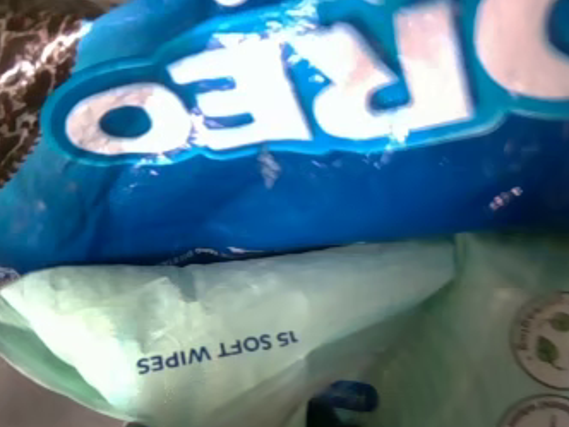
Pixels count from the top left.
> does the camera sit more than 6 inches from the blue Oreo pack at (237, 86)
no
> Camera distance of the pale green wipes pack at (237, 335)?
around 3.1 inches
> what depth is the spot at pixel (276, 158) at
around 2.9 inches
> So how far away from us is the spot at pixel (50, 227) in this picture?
around 3.0 inches
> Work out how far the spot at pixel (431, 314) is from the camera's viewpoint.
around 3.6 inches
